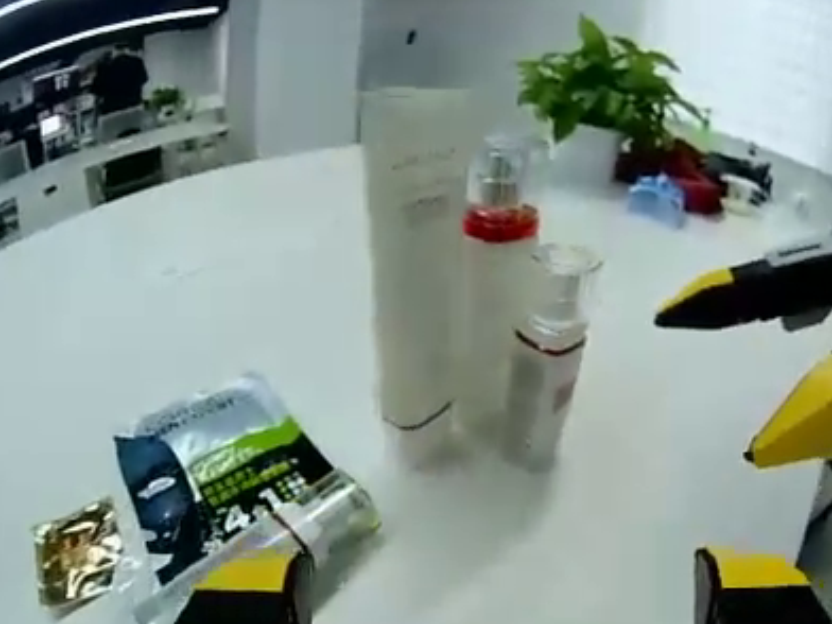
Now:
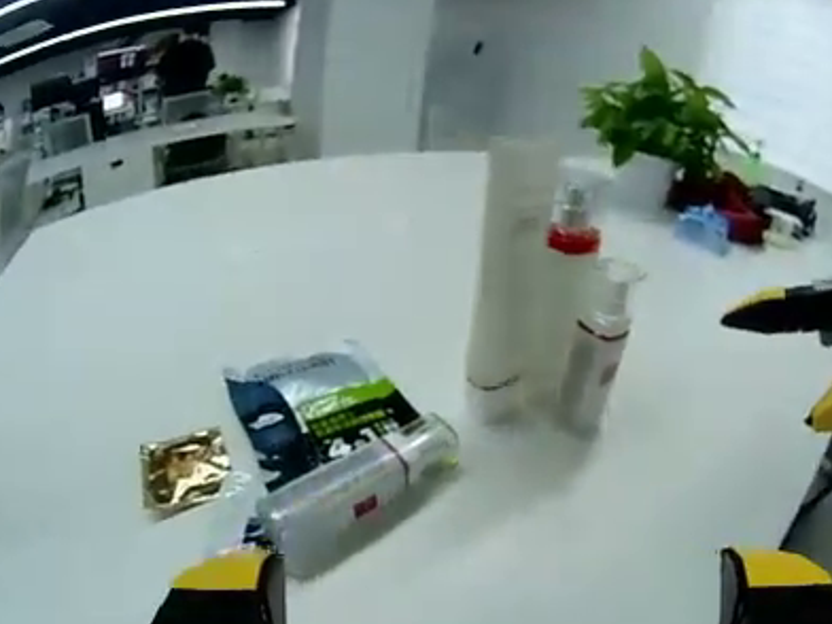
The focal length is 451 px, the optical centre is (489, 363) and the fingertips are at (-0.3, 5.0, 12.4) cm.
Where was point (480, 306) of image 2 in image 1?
[380, 325]
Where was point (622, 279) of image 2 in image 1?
[571, 270]
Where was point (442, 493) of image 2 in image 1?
[366, 564]
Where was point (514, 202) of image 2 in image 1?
[405, 177]
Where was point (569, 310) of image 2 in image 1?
[504, 318]
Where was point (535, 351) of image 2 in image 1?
[464, 373]
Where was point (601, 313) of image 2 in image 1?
[545, 318]
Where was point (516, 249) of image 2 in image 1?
[418, 242]
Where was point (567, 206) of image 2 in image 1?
[489, 180]
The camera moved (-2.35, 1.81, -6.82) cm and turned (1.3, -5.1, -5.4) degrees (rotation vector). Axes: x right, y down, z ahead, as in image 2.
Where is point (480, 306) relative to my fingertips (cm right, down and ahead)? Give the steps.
Match in image 1: (380, 325)
Lens distortion: small
With the camera's turn undone = (380, 325) rotated by (-1.3, 5.1, 5.4) degrees = (425, 328)
Shift in x = 425 - 480 = -55 px
Pixels from centre = 425 - 489 = -64 px
Depth = (focal length · move right - pixels from centre · move ahead) / shift = (451 · (-2.35) - (-64) · (-6.82)) / (-55) = (-1059.85 - 436.48) / (-55) = -1496.33 / (-55) = 27.2 cm
Right of the camera = (x - centre x) · depth / focal length = (480 - 489) · 27.2 / 451 = -0.5 cm
Down from the camera = (y - centre y) · depth / focal length = (306 - 363) · 27.2 / 451 = -3.4 cm
From the fingertips = (right, down, depth) - fingertips = (-0.5, -3.4, 27.2) - (-0.3, 5.0, 12.4) = (-0.2, -8.4, 14.8) cm
Would closing now pinch that exact spot? no
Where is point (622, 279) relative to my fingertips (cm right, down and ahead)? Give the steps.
Match in image 1: (571, 270)
Lens distortion: too large to triangulate
Depth by eye ≈ 25.5 cm
Right of the camera ≈ 7.9 cm
Down from the camera ≈ -5.0 cm
From the fingertips = (right, down, depth) - fingertips = (7.9, -5.0, 25.5) - (-0.3, 5.0, 12.4) = (8.2, -10.0, 13.1) cm
Would closing now pinch that exact spot? no
